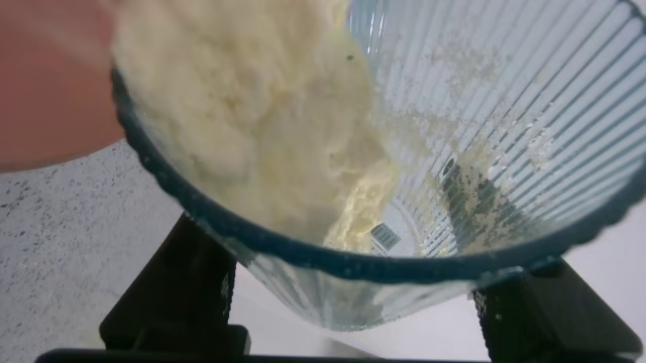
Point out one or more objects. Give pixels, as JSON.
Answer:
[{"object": "powder", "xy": [252, 131]}, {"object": "cup", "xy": [424, 151]}]

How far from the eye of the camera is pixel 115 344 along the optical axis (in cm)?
6.3

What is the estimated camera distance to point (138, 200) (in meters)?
0.318

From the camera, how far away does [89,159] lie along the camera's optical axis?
8.32 inches

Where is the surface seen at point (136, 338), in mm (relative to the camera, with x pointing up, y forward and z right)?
(-30, 63, -35)

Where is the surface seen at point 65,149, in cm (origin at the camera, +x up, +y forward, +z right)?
(2.0, 18.1, -14.3)

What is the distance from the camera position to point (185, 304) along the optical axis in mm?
71

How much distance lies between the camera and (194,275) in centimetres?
7.8

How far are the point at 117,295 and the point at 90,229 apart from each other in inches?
7.81

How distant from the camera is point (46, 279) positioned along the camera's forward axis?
234 millimetres

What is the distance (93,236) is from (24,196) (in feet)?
0.354

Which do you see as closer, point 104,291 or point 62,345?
point 62,345

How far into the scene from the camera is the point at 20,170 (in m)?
0.161

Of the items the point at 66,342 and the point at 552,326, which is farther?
the point at 66,342

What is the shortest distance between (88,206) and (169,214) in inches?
8.25

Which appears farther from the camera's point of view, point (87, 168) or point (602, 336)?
point (87, 168)

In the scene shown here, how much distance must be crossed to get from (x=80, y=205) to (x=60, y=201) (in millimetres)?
24

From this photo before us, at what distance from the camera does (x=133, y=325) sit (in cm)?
6.5
